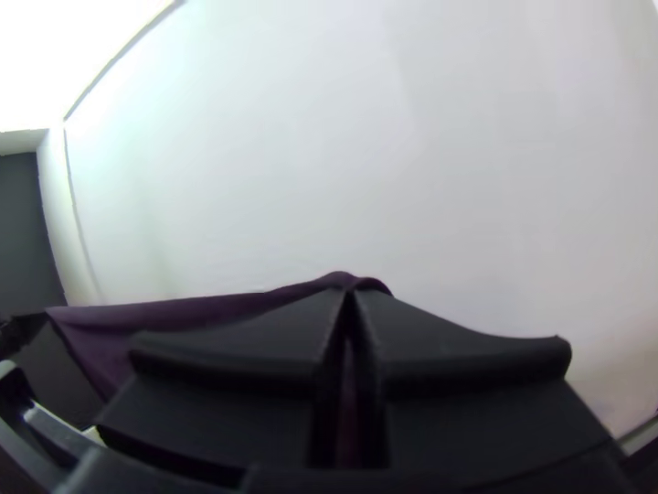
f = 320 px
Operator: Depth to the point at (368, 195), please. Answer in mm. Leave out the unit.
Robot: 562
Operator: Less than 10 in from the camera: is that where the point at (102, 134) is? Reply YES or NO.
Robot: NO
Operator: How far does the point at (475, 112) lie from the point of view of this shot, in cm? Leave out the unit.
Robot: 45.5
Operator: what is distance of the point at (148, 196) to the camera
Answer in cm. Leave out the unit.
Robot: 77.4
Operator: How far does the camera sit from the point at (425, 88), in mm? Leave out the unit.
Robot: 475
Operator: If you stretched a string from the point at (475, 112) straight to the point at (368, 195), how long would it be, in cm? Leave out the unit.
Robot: 24.5
